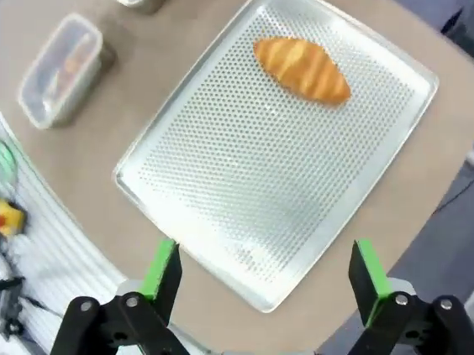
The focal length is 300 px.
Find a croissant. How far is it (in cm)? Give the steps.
Pixel: (300, 68)
Edge pixels: (259, 40), (350, 96)
Size in the image = √((350 − 259)² + (96 − 40)²) = 107 px
Physical size ≈ 14.5 cm
Distance from the camera = focal length × physical size / size in the image = 300 × 14.5 / 107 = 40.7 cm
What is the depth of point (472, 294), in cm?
114.5
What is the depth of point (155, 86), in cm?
44.4
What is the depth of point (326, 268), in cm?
39.4
